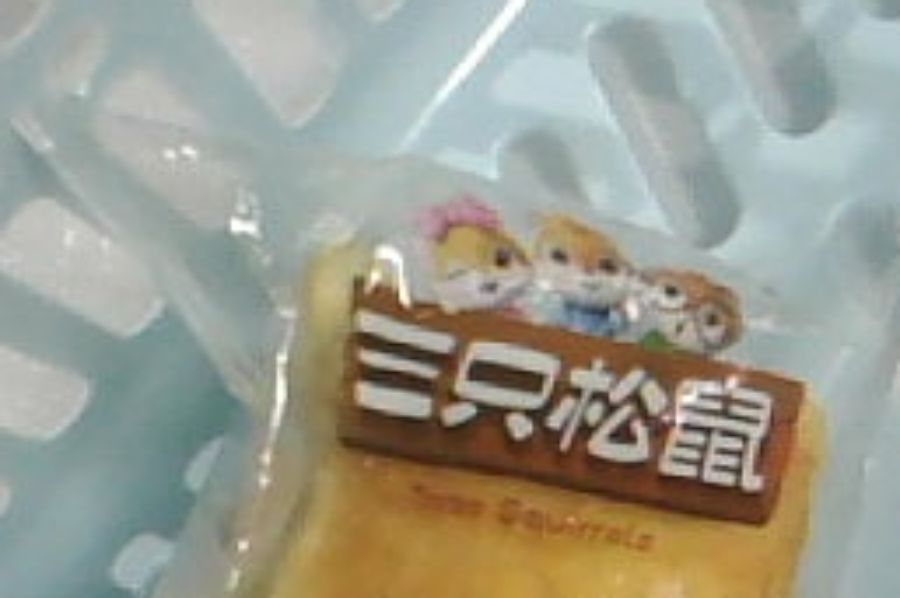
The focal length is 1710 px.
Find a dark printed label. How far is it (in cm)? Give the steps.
Position in the image: (488, 393)
Edges: (551, 481), (582, 333)
Size in pixels = √((582 - 551)² + (481 - 333)²) = 151 px
True size ≈ 1.8 cm
Depth = focal length · true size / size in pixels = 1710 · 1.8 / 151 = 20.4 cm
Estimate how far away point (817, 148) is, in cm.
26.0
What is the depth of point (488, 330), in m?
0.19
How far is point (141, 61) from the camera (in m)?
0.20
